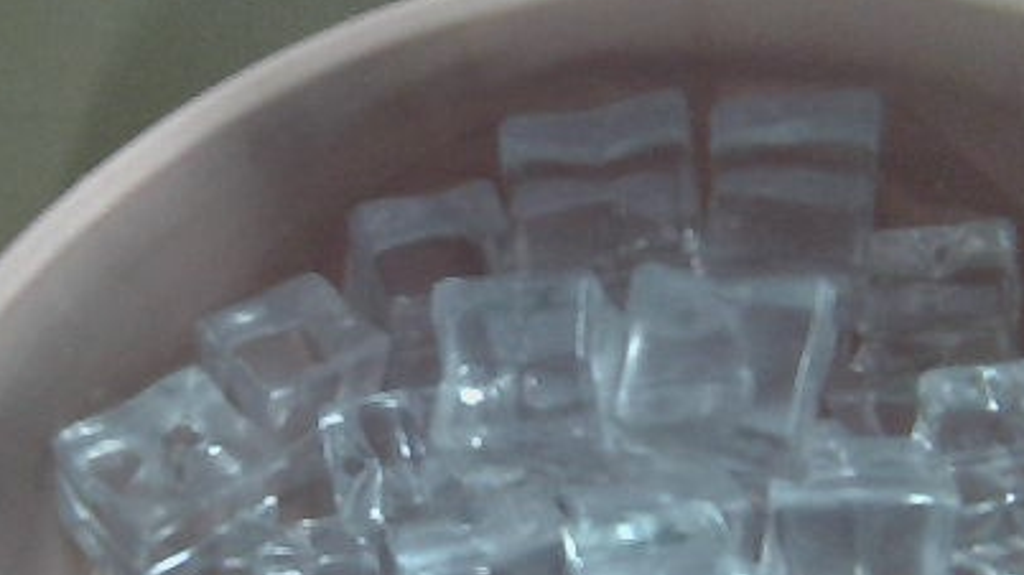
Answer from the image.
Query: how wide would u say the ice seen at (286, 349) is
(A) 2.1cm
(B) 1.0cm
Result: A
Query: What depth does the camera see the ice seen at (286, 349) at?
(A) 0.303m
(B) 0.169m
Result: B
